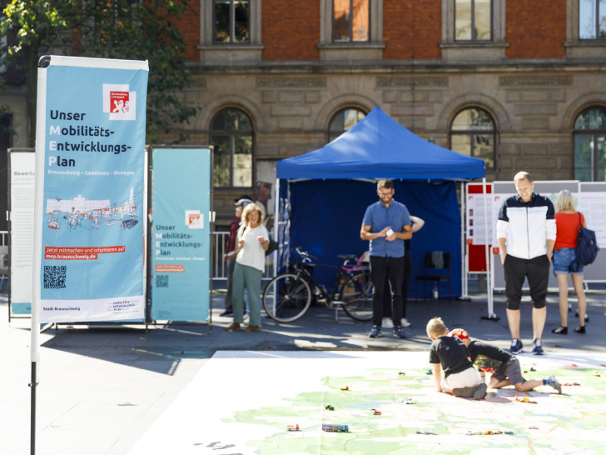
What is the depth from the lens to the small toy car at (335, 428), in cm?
625.0
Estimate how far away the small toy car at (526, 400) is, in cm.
721.5
